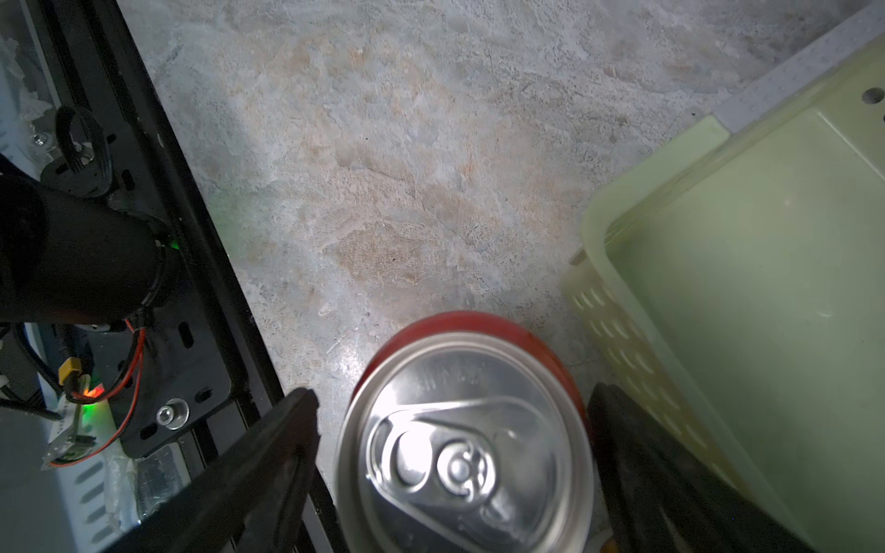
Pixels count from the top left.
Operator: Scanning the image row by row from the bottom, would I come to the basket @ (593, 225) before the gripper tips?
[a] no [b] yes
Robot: a
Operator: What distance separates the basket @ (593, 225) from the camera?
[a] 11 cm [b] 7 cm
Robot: a
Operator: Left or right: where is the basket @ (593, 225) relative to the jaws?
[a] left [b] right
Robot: b
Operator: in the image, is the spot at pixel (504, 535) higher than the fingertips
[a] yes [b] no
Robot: b
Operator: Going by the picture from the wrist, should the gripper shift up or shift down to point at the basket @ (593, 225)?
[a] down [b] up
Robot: b
